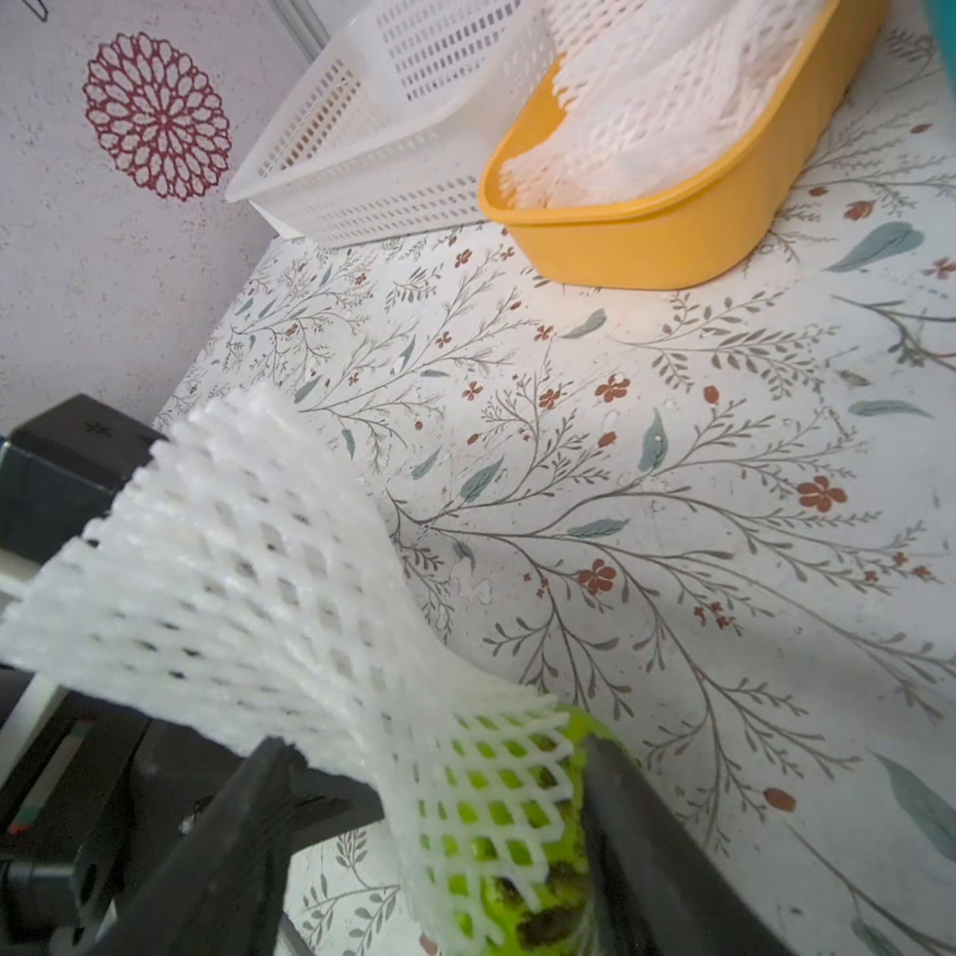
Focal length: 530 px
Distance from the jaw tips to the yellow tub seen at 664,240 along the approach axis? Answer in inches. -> 8.2 inches ahead.
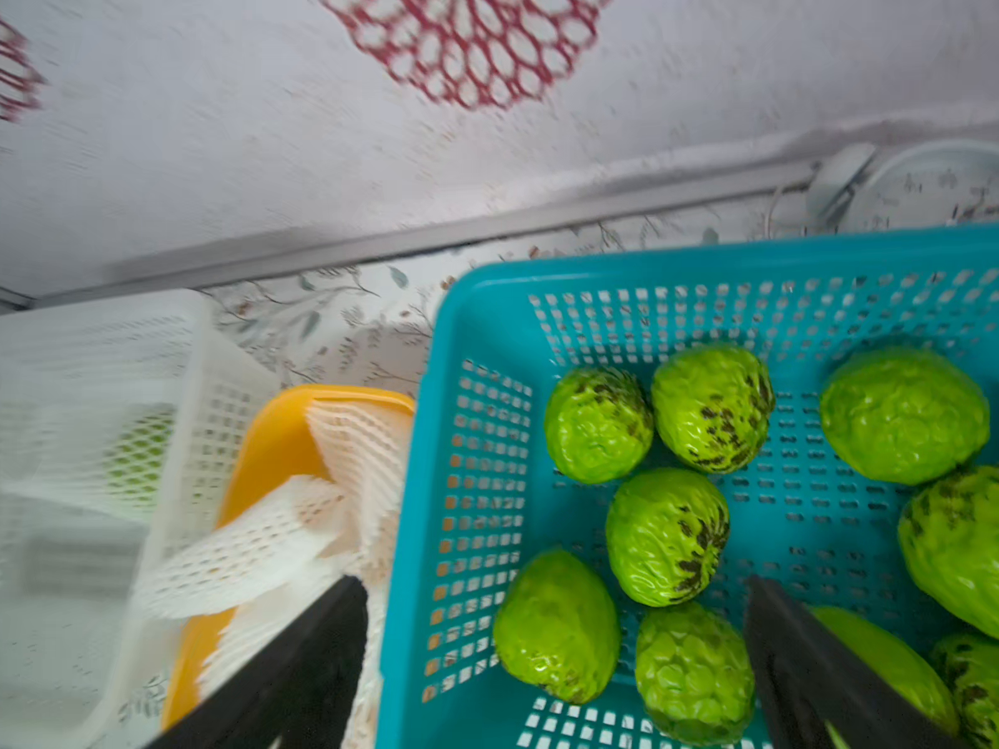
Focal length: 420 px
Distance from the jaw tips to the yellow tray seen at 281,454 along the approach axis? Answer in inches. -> 7.8 inches ahead.
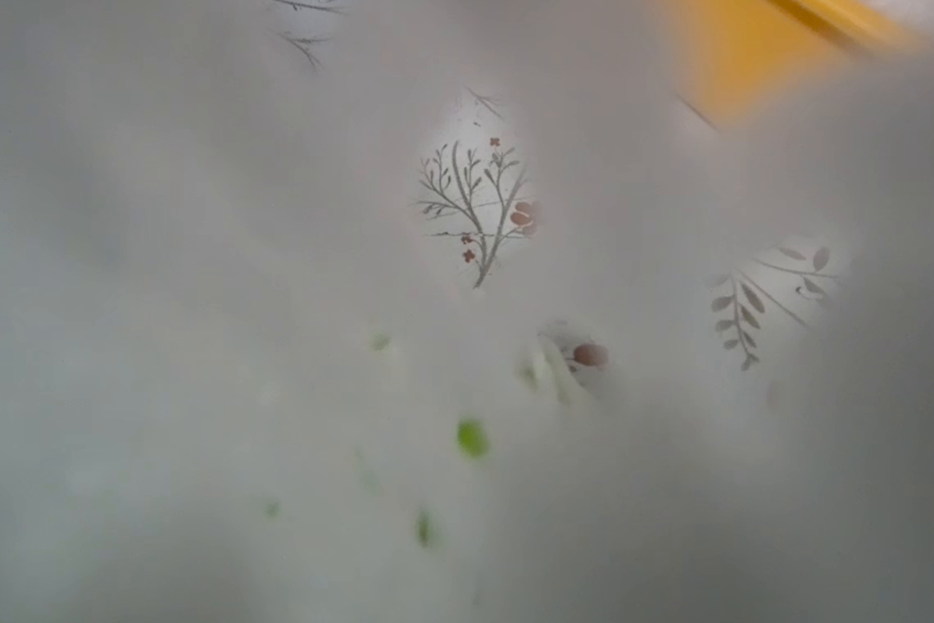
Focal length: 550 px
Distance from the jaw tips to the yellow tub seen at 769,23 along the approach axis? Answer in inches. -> 3.8 inches ahead.
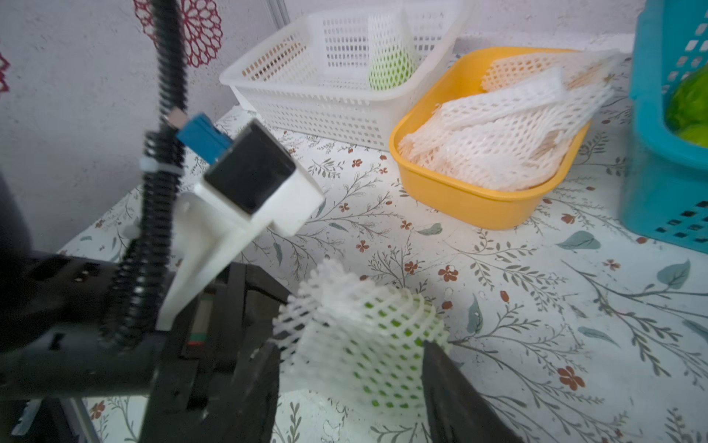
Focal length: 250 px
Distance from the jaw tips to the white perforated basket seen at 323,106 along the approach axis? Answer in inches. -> 11.7 inches ahead.
